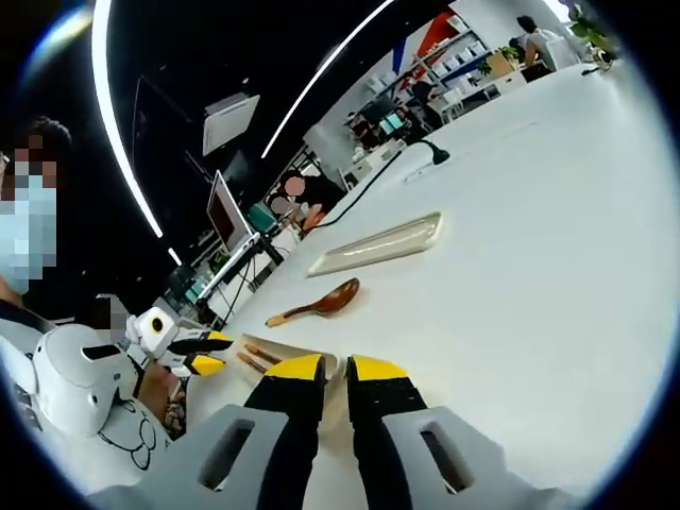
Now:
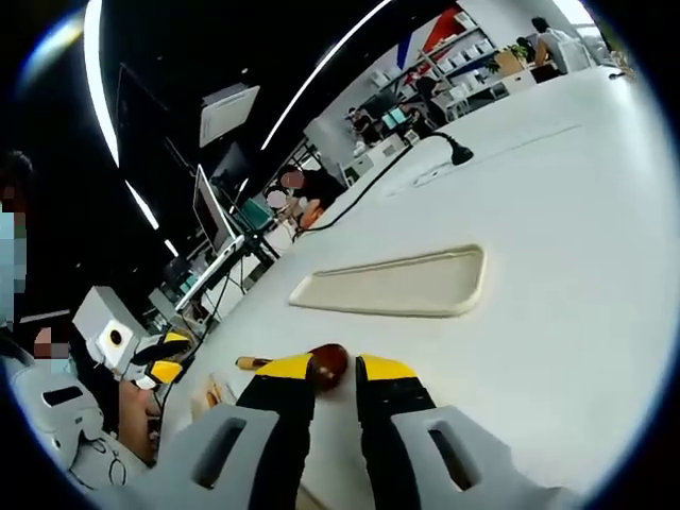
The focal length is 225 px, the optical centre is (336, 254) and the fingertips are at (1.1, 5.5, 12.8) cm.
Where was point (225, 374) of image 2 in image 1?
[256, 334]
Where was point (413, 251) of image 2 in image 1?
[398, 223]
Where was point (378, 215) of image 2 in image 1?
[375, 209]
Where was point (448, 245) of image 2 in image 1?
[422, 215]
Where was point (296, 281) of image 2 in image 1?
[312, 260]
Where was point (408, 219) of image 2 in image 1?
[397, 207]
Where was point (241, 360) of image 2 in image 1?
[271, 320]
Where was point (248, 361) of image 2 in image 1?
[278, 319]
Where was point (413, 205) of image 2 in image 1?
[404, 199]
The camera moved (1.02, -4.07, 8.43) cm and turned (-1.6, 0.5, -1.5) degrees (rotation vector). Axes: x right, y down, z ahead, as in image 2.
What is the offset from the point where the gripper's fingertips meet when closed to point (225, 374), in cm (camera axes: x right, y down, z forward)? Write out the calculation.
In image 1: (256, 334)
Lens distortion: too large to triangulate
Depth ≈ 24.0 cm
Right of the camera ≈ -14.7 cm
Down from the camera ≈ 15.8 cm
Offset = (right, down, depth) - fingertips = (-14.7, 15.8, 24.0) - (1.1, 5.5, 12.8) = (-15.8, 10.3, 11.2) cm
Between the fingers? no
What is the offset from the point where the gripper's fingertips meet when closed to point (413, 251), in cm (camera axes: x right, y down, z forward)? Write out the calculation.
In image 1: (398, 223)
Lens distortion: small
Corrected for the turn = (398, 223) rotated by (1.6, -0.5, 1.5) degrees = (397, 218)
Shift in y = 218 - 251 = -33 px
Pixels from centre = 218 - 254 = -36 px
Depth = (focal length × move down - pixels from centre × move ahead) / shift = (225 × (-4.07) - (-36) × 8.43) / (-33) = (-915.75 - (-303.48)) / (-33) = -612.27 / (-33) = 18.6 cm
Right of the camera ≈ 6.6 cm
Down from the camera ≈ -0.3 cm
Offset = (right, down, depth) - fingertips = (6.6, -0.3, 18.6) - (1.1, 5.5, 12.8) = (5.5, -5.8, 5.8) cm
Between the fingers? no
